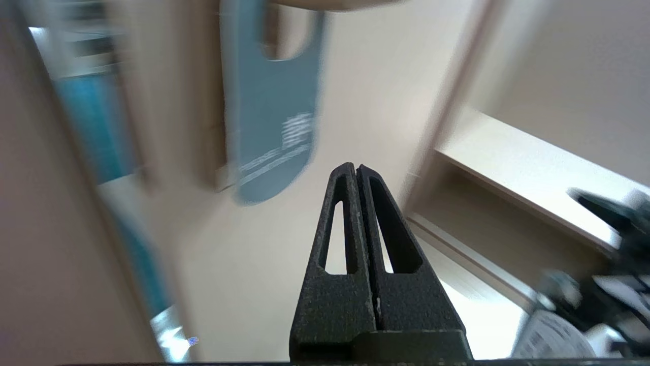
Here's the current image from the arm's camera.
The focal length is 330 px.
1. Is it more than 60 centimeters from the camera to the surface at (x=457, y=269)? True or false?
True.
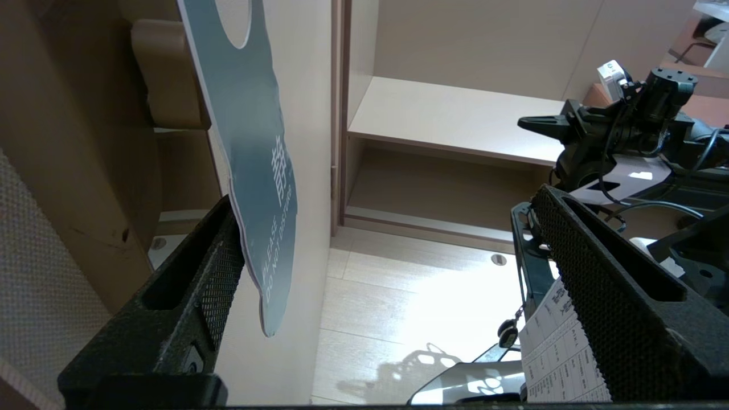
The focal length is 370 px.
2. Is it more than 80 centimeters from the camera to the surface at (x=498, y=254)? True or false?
True.
